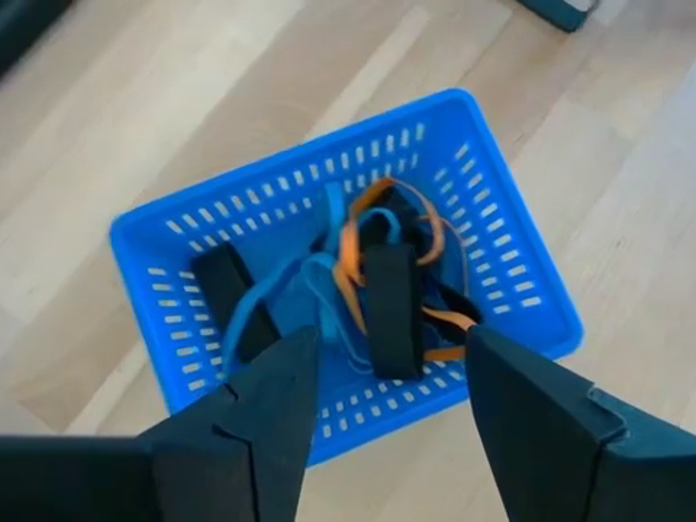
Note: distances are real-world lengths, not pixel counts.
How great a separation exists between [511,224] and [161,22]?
21.3 centimetres

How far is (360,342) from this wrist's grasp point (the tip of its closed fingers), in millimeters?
107

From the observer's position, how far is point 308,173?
19.8 cm

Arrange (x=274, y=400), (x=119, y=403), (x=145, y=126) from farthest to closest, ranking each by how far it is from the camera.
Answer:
(x=145, y=126), (x=119, y=403), (x=274, y=400)

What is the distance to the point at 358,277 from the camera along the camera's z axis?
199 millimetres

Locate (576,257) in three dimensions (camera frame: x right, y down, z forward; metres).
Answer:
(0.116, -0.002, 0.238)

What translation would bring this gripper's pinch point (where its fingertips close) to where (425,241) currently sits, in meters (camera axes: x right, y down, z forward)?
(0.025, -0.029, 0.101)

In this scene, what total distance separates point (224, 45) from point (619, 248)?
234 millimetres

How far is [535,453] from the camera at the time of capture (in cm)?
7.2

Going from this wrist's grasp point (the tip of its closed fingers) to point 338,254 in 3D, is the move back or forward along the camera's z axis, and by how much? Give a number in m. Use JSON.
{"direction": "forward", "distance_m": 0.096}

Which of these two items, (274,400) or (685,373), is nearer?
(274,400)

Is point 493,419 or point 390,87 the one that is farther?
point 390,87

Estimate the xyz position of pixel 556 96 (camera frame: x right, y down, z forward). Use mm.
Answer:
(112, -89, 252)

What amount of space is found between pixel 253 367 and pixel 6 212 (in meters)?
0.22

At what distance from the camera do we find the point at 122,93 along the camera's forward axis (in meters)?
0.25

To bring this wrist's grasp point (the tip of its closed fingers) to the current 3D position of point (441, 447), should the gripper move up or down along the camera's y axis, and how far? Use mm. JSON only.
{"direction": "down", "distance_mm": 69}

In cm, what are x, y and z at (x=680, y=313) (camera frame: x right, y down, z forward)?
(16.8, 2.7, 23.4)

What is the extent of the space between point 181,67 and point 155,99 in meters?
0.02

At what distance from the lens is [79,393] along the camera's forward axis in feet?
0.73

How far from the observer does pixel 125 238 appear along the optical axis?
0.588 ft

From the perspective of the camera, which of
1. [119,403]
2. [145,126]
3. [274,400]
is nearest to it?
[274,400]

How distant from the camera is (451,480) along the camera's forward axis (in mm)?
219

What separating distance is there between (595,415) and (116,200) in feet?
0.78

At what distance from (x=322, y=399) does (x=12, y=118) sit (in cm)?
21.7

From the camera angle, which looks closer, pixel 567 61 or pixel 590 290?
pixel 590 290

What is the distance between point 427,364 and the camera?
8.48 inches

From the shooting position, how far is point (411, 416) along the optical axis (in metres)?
0.17
